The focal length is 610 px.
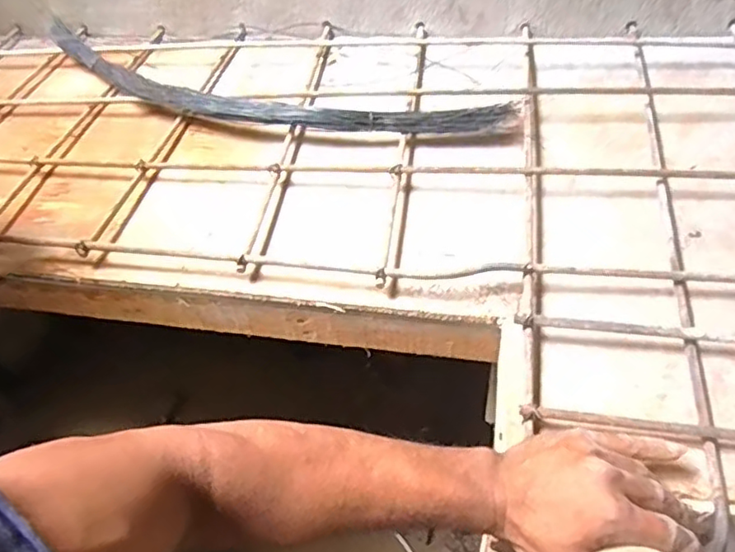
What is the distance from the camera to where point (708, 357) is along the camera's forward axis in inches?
21.94

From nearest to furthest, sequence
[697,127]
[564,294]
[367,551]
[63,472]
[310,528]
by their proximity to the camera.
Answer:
[63,472] < [310,528] < [564,294] < [697,127] < [367,551]

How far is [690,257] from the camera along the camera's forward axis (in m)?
0.645

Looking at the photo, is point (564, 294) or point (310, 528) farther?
point (564, 294)

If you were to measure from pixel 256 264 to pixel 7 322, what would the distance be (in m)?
1.323

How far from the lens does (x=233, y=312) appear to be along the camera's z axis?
2.319 feet

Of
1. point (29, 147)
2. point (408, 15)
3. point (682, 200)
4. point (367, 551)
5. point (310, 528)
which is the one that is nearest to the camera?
point (310, 528)

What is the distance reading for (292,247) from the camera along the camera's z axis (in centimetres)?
72.7

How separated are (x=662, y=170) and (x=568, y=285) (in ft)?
0.653

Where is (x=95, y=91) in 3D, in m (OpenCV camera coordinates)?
(-0.455, -0.308, 0.990)

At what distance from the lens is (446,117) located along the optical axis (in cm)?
79.4

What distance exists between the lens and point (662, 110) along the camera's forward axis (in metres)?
0.807

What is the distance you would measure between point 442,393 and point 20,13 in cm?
130.3

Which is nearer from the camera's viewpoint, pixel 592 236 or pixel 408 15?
pixel 592 236

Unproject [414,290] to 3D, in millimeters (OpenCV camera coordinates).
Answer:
(49, 15, 650)

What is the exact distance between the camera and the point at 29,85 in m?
1.050

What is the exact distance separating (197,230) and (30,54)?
651 mm

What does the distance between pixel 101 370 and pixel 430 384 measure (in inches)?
36.91

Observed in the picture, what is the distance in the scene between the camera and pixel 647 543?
1.321 feet

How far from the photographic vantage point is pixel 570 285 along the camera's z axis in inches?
24.86

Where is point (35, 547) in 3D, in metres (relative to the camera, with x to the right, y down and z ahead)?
(-0.140, 0.114, 0.251)

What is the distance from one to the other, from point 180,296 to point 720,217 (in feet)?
2.008
